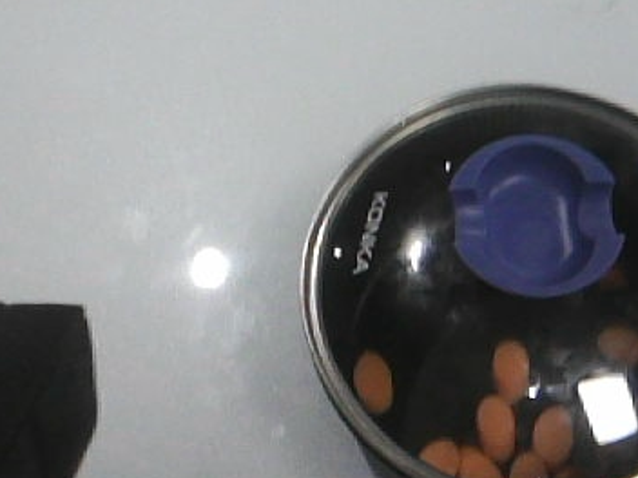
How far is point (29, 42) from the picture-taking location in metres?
0.552

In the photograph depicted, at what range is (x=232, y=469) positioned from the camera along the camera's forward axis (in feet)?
1.365

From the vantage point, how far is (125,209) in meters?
0.488

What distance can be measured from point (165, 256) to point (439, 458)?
0.205 m

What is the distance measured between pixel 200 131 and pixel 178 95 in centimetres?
3.0

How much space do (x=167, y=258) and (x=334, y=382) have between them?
0.176 meters

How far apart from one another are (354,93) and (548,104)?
15.6 cm

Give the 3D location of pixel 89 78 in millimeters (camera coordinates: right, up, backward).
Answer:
(-136, 96, -533)

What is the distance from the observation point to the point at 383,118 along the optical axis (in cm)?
49.5

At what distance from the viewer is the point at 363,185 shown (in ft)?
1.236

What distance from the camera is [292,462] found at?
41.4 cm

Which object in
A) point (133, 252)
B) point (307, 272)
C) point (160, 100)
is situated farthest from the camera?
point (160, 100)

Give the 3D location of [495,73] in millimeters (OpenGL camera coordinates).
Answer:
(101, 95, -500)

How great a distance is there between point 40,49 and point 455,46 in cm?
25.2

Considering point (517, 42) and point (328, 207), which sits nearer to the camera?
point (328, 207)

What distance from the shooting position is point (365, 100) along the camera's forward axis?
50.2 cm

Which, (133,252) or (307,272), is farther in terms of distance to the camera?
(133,252)

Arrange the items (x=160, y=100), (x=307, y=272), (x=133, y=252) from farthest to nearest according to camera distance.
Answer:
(x=160, y=100) > (x=133, y=252) > (x=307, y=272)

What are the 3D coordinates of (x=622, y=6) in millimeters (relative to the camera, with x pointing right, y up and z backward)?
(179, 137, -510)

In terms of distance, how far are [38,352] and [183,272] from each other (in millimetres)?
371

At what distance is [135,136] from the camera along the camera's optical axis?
1.672ft

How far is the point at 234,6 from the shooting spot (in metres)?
0.546

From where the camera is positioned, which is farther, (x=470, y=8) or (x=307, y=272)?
(x=470, y=8)
